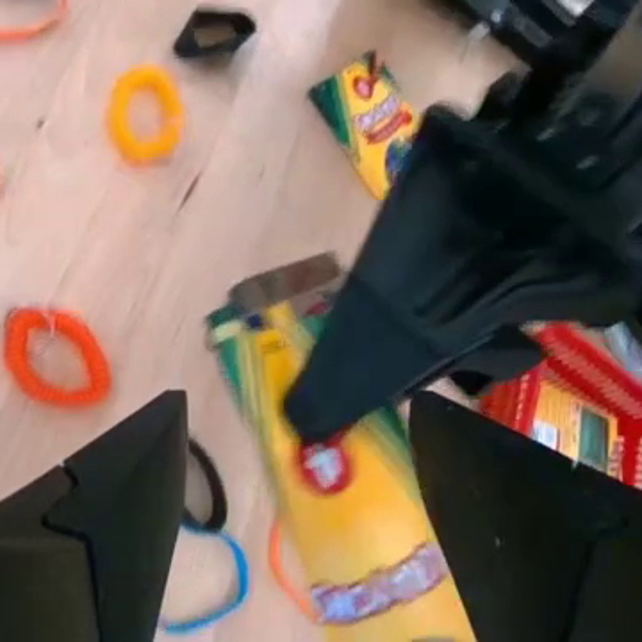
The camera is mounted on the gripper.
If you guide a person facing the camera toward the orange coil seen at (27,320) by clock directions, with 12 straight ahead, is it closer to 3 o'clock or 9 o'clock?
[A] 3 o'clock
[B] 9 o'clock
[A]
In the camera's view, which direction should the gripper travel to get farther from the orange coil, left or right?
[A] left
[B] right
[B]
